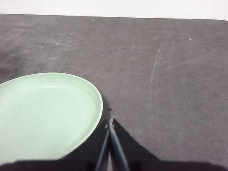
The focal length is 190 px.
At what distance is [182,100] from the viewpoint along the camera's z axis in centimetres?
32.8

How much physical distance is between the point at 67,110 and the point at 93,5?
54.6 cm

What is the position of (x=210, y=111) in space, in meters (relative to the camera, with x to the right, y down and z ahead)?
(0.153, 0.042, 0.306)

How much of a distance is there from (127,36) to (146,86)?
26.2cm

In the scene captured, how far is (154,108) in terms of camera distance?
31.2 centimetres

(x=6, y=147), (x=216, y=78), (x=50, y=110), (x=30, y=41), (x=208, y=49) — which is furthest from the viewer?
(x=30, y=41)

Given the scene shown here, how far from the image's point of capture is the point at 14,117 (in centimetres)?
28.5

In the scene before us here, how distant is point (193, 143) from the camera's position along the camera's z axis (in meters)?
0.26

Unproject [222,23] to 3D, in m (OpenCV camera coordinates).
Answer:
(0.376, -0.215, 0.670)

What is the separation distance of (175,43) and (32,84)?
385 millimetres

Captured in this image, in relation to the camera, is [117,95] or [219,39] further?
[219,39]

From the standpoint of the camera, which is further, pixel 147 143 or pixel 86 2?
pixel 86 2

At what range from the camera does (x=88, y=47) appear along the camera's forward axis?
19.96 inches

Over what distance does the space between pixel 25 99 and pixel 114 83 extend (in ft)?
0.53

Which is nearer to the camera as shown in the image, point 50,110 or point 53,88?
point 50,110

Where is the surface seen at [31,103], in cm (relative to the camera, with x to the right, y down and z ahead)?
(-13.6, 3.0, 31.2)

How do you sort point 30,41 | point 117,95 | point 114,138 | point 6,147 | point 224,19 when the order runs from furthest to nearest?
point 224,19, point 30,41, point 117,95, point 6,147, point 114,138

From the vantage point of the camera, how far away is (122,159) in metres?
0.08

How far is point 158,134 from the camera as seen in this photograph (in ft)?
0.88

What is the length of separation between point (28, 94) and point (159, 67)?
27.1 centimetres

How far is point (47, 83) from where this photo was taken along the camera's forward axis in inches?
13.61

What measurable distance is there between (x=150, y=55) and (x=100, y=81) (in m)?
0.16

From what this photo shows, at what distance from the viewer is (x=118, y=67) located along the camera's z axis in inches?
16.55
